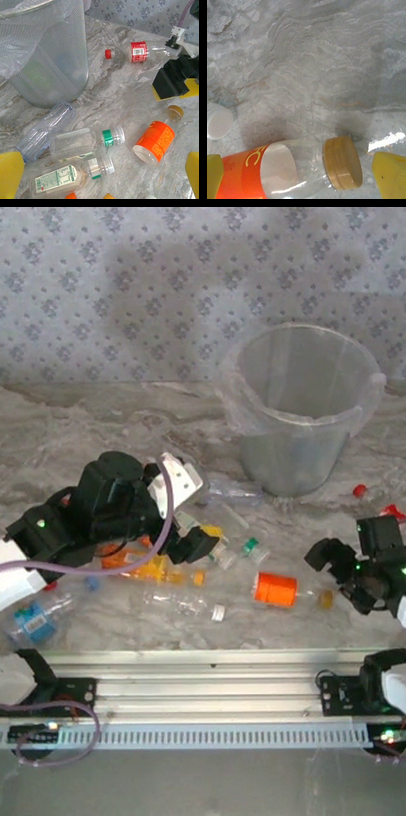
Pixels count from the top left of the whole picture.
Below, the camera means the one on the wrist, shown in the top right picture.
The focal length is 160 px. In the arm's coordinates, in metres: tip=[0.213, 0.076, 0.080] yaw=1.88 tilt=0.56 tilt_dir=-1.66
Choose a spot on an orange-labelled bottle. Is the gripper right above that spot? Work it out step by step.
Orange-labelled bottle: at (258, 172)
Where the gripper would land: (333, 121)
Gap right in the picture ≈ -0.047 m
Gap up in the picture ≈ -0.036 m
Picture right, in the arm's axes = (cos(yaw), sin(yaw)) = (cos(1.88), sin(1.88)) = (-0.304, 0.953)
Picture up, in the arm's axes = (-sin(yaw), cos(yaw)) = (-0.953, -0.304)
Move = gap right * picture right + gap up * picture up = -0.047 * (-0.304, 0.953) + (-0.036) * (-0.953, -0.304) = (0.049, -0.034) m
New position = tip + move = (0.213, 0.076) + (0.049, -0.034) = (0.262, 0.042) m
Length of the move = sqrt(0.049^2 + (-0.034)^2) = 0.060 m
Lined up (within 0.02 m)? 0.060 >= 0.02, so no
